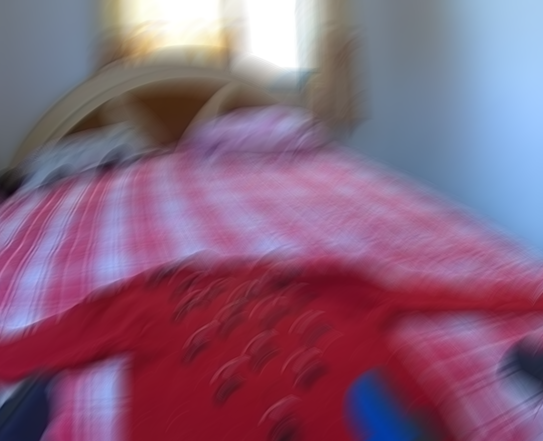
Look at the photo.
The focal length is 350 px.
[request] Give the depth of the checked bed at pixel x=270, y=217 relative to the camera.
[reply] 91 centimetres
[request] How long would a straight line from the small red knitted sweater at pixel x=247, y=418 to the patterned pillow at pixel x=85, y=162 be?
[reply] 136 centimetres
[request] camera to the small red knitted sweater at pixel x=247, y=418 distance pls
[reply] 32 centimetres
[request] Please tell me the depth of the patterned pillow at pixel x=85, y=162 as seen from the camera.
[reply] 134 centimetres
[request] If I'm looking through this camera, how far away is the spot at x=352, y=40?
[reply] 195 centimetres
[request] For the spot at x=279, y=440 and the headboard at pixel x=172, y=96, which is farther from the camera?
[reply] the headboard at pixel x=172, y=96
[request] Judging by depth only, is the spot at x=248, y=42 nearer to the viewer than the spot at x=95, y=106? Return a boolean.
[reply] false
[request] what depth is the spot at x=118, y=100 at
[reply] 171 centimetres
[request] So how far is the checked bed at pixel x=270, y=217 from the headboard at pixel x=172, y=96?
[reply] 123 centimetres
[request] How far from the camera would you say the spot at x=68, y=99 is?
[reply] 161 centimetres
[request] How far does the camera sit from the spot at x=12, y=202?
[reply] 109 centimetres
